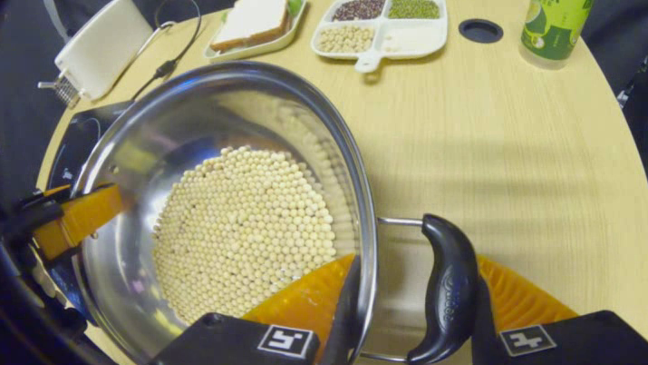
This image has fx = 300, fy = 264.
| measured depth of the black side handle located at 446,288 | 10.1 cm |
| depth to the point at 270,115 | 21.0 cm |
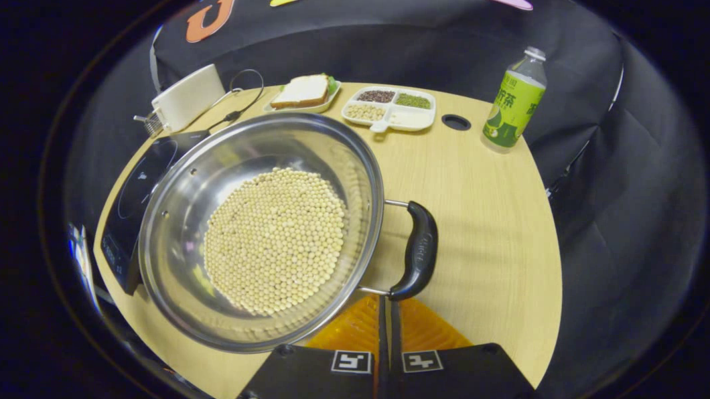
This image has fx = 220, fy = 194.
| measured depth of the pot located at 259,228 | 22.9 cm |
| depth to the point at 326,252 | 20.4 cm |
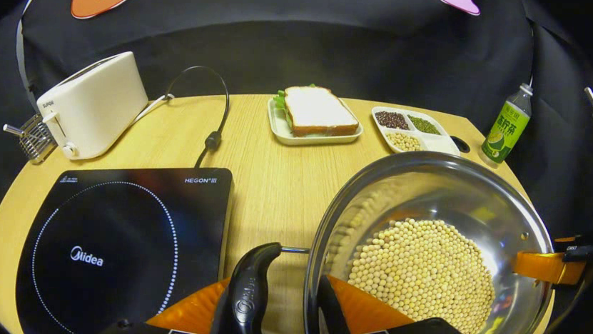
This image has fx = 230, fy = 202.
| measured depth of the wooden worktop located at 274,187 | 26.7 cm |
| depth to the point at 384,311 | 8.1 cm |
